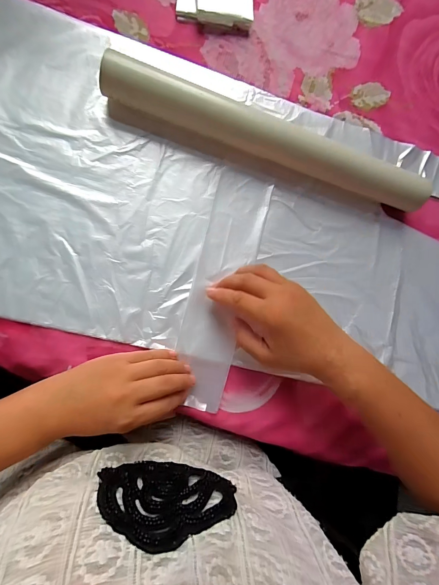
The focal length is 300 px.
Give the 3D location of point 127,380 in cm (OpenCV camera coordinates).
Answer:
(-7.9, 7.6, 25.6)

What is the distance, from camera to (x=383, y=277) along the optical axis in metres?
0.351

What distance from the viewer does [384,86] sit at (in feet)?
1.190

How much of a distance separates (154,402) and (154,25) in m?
0.383

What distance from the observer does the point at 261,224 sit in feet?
1.077

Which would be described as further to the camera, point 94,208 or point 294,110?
point 294,110

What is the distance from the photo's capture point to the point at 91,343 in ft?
0.976

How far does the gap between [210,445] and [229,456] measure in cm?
2.4

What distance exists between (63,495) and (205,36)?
441 mm

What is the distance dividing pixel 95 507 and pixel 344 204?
36.4 centimetres

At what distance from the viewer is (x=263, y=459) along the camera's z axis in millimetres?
347

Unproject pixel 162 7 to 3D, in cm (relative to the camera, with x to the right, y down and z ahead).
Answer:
(-6.1, -30.2, 31.4)

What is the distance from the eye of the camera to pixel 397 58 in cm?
36.5

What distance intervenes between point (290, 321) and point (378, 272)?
0.166 m

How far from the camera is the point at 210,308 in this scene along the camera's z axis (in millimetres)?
314

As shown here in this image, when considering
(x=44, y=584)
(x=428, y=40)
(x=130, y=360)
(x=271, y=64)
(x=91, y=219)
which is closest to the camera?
(x=44, y=584)

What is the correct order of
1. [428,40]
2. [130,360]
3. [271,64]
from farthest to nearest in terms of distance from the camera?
[428,40] > [271,64] > [130,360]

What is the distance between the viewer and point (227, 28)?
1.071ft

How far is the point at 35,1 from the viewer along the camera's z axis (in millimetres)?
291

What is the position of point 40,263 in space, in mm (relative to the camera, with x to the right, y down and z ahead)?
(-174, -28, 288)

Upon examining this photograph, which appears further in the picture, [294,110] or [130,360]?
[294,110]

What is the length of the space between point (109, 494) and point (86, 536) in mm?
27

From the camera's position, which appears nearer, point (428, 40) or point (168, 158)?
point (168, 158)
